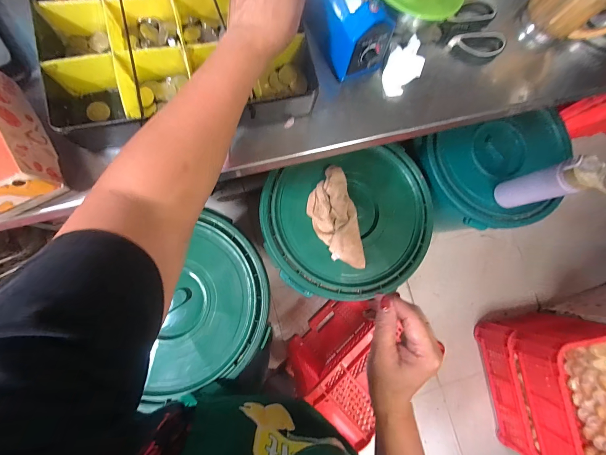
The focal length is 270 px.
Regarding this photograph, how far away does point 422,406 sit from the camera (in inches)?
46.25

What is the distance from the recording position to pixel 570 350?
101.4 cm

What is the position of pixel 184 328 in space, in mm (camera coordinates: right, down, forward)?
(-272, 231, 629)

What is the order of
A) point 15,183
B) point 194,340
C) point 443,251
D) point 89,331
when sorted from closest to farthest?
point 89,331 → point 15,183 → point 194,340 → point 443,251

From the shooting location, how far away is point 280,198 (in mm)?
681

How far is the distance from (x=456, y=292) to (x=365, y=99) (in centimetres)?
110.9

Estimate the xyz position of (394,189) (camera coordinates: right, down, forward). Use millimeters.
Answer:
(241, -100, 726)

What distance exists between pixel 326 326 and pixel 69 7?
111.7cm

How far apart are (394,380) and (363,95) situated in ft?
1.245

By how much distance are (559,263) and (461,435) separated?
0.868 m

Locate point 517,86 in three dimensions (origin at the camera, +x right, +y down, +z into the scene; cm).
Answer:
(41.6, -27.4, 53.3)

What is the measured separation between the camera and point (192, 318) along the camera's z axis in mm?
636

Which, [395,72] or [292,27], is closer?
[292,27]

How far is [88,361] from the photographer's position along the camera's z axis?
0.472 ft

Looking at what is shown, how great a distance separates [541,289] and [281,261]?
4.222ft

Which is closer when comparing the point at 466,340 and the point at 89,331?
the point at 89,331

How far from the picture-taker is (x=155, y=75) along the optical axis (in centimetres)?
34.1

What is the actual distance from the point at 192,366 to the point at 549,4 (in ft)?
2.973

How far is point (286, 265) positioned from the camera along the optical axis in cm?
66.2

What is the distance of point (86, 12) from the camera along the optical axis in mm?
343

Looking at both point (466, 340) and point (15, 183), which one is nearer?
point (15, 183)

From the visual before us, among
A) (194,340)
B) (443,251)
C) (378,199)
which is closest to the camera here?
(194,340)

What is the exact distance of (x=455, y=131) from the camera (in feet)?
2.446
